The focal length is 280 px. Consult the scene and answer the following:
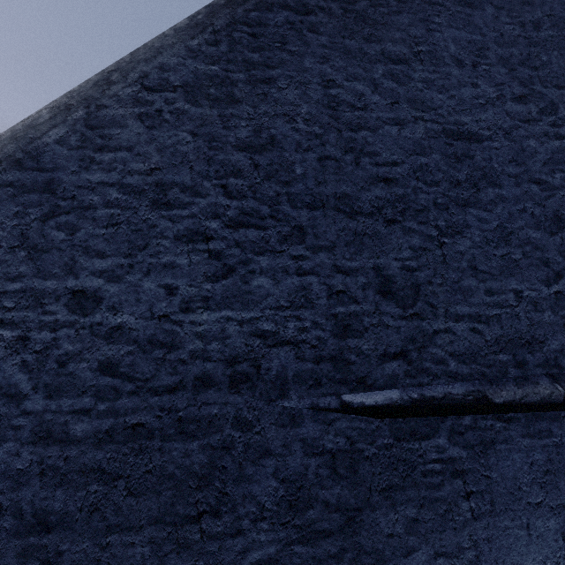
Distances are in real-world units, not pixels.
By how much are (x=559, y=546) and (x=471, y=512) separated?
0.72 meters

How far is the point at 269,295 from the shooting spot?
2.13 metres

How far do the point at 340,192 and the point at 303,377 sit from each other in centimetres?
150

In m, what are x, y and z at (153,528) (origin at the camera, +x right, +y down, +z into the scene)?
(-0.83, 1.58, 1.81)

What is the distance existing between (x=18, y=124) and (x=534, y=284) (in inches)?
174

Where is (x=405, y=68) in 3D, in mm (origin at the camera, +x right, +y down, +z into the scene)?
(1153, -2004, 2645)

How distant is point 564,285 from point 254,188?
2758mm

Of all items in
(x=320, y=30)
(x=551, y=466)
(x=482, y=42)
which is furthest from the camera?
(x=482, y=42)

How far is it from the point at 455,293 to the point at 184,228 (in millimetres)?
2217

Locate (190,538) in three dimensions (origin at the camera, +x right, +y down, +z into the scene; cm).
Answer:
(-60, 165, 182)

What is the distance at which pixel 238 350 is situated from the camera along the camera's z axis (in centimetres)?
205

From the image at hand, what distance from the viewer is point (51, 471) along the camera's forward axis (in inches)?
71.1

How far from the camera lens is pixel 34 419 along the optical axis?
184 cm

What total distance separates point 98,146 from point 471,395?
3.41 metres

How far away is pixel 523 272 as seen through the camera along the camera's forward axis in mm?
2398

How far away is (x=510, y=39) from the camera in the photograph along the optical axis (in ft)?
9.30

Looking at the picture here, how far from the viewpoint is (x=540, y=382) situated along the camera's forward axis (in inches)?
86.6

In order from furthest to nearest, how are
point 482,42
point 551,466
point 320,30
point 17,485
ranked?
point 482,42 → point 320,30 → point 551,466 → point 17,485

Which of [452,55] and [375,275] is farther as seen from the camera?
[452,55]

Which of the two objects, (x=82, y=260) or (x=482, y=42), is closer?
(x=82, y=260)

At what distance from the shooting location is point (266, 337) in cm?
208

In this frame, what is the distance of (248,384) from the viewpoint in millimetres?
2021

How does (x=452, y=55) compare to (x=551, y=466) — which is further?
(x=452, y=55)
